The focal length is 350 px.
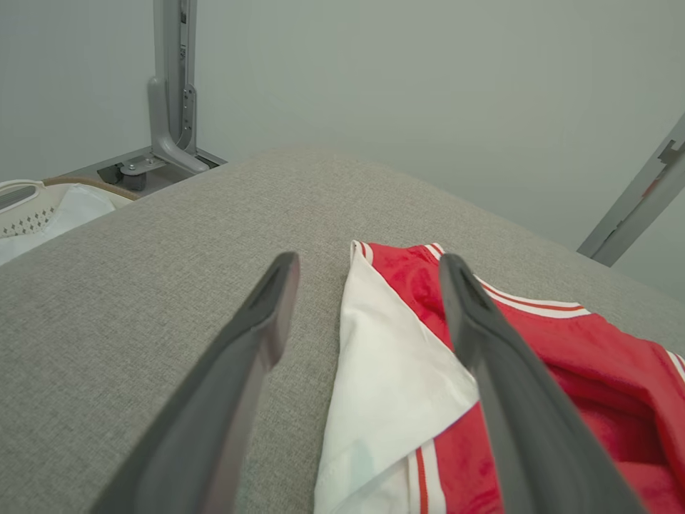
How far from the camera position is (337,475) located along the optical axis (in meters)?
0.157

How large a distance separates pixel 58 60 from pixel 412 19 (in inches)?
25.06

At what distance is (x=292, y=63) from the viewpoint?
0.741 m

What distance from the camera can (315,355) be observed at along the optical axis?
212mm

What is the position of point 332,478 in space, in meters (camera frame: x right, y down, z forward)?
(-0.004, 0.099, 0.156)

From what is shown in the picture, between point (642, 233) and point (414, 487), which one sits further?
point (642, 233)

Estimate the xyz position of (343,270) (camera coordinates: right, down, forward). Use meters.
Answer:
(0.001, 0.010, 0.272)

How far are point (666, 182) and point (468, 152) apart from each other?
1.141ft

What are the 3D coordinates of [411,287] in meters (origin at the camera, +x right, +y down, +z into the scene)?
(0.052, 0.023, 0.257)

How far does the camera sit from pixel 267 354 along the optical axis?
8.1 centimetres

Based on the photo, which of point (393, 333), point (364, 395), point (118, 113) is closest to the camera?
point (364, 395)

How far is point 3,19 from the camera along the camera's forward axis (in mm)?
501

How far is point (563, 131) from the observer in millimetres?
595

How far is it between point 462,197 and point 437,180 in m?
0.064

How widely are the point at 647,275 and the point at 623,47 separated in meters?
0.431

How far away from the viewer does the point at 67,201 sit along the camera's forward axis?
0.621 m

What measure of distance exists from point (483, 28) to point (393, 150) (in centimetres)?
27.4

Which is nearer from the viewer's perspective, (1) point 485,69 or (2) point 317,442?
(2) point 317,442

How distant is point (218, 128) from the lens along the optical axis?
0.905 metres

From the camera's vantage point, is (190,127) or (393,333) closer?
(393,333)

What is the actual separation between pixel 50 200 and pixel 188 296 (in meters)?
0.571

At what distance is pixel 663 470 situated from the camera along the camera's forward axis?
18.1 cm

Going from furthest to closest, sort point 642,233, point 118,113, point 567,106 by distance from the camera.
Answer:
1. point 118,113
2. point 642,233
3. point 567,106
